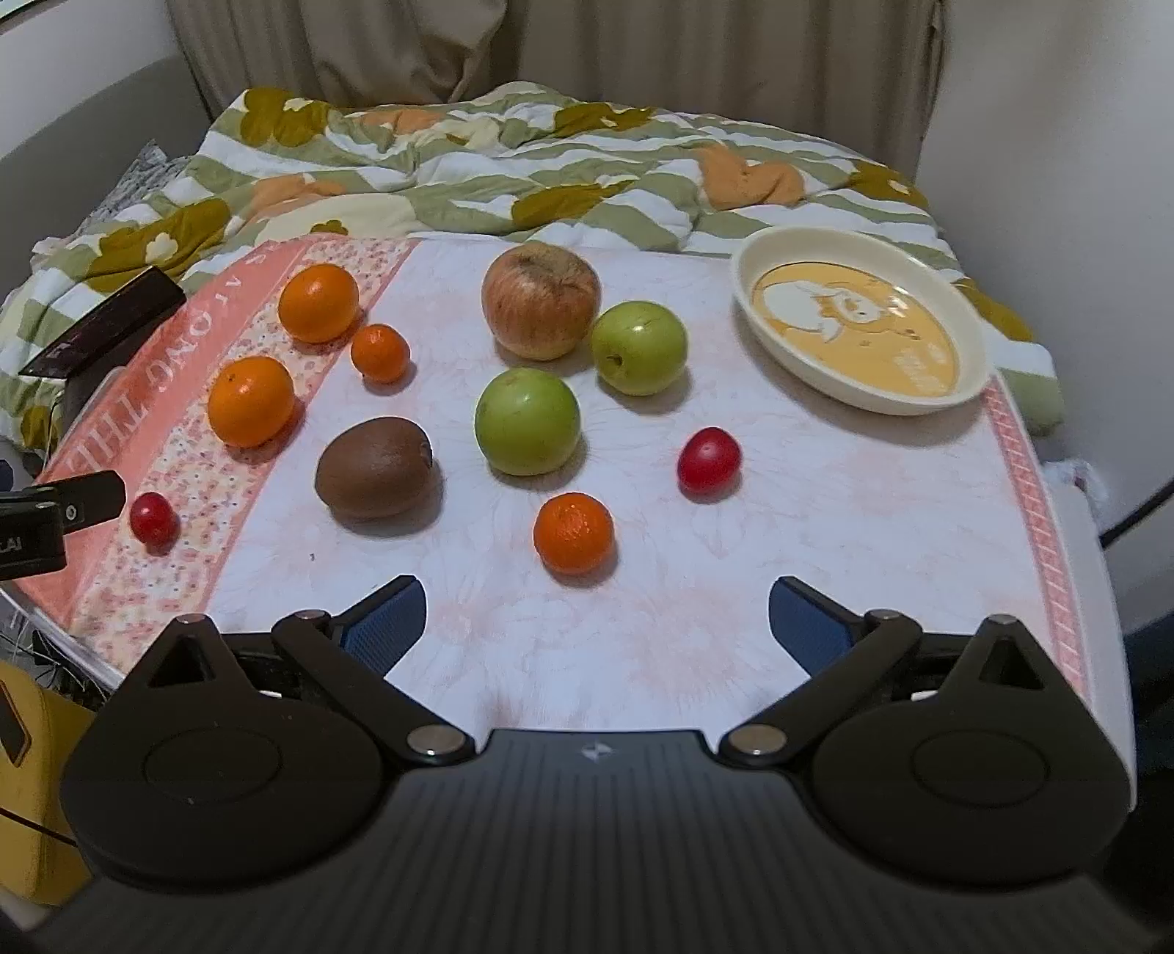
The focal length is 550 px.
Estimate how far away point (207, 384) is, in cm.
32.5
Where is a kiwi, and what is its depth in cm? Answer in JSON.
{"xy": [376, 468], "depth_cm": 23.9}
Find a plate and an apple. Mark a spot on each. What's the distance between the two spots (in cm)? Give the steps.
Plate: pixel (850, 312), depth ≈ 36.4 cm
Apple: pixel (637, 339), depth ≈ 28.6 cm
Gap across the image ≈ 17.1 cm
Depth gap = 36.4 − 28.6 = 7.8 cm
Distance = √(gap across the image² + depth gap²) = √(17.1² + 7.8²) = 18.8 cm
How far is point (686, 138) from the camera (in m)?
0.992
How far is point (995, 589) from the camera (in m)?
0.231
